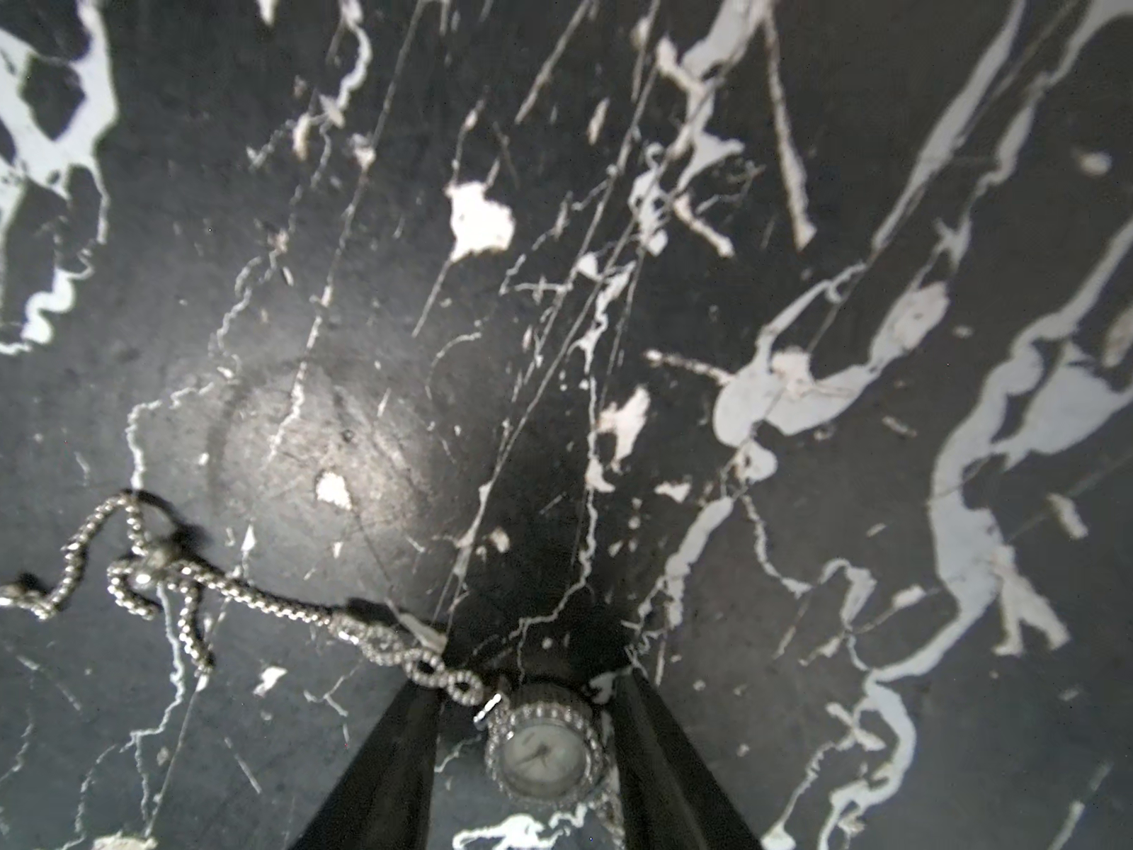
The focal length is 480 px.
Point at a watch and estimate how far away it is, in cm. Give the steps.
Position in the image: (544, 751)
Opposite edges: (539, 803), (552, 684)
Span in the image = √((552 − 539)² + (803 − 684)²) = 120 px
Actual span ≈ 2.4 cm
Distance from the camera = focal length × actual span ÷ span in the image = 480 × 2.4 ÷ 120 = 9.6 cm
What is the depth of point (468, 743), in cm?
10.0
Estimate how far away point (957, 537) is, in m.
0.087
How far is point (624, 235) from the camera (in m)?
0.076
